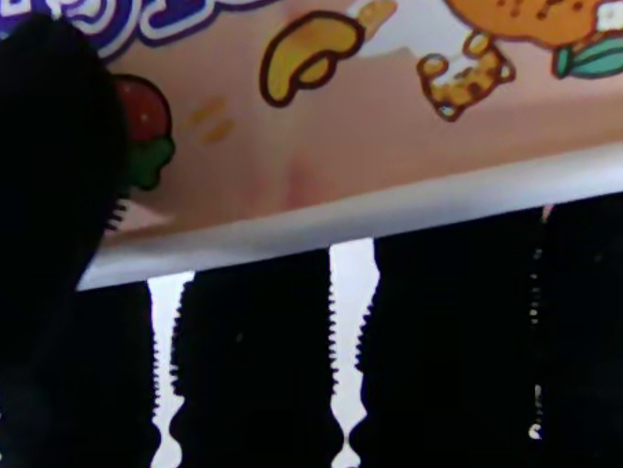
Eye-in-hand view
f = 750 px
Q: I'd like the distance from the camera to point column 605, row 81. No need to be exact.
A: About 92 mm
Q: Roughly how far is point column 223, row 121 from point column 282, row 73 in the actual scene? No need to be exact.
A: About 10 mm
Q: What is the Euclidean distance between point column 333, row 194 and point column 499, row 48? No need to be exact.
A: About 26 mm
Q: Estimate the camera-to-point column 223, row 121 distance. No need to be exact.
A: About 100 mm
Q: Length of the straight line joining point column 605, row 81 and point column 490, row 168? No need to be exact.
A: About 16 mm
